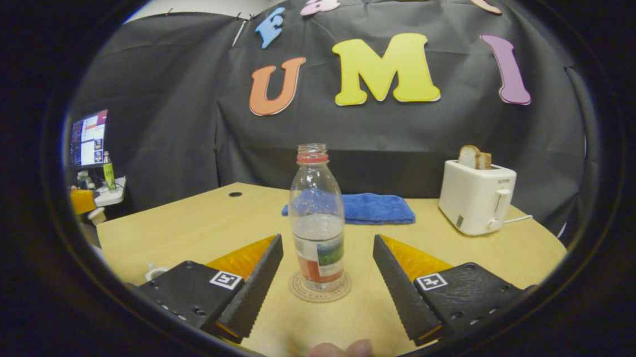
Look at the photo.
Query: To crop this photo so the white toaster is cut out but the bottle at x=315, y=207 stays in, which side should be trimmed: right or left?
Result: Right.
Query: Which half of the photo would you search to find the white toaster, left or right?
Result: Right.
